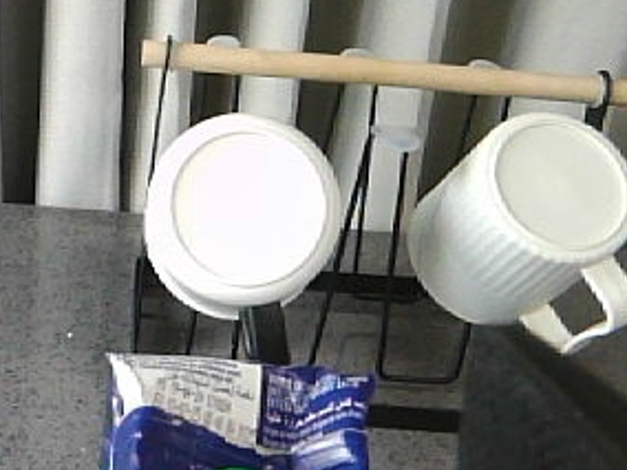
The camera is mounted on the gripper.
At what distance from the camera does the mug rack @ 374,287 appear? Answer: 0.676 meters
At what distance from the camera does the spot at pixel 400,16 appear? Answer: 0.680 meters
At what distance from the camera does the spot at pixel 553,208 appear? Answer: 0.502 meters
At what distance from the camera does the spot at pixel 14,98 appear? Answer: 0.702 meters
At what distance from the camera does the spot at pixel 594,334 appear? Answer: 0.518 meters
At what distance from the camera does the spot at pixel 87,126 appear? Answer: 0.692 meters
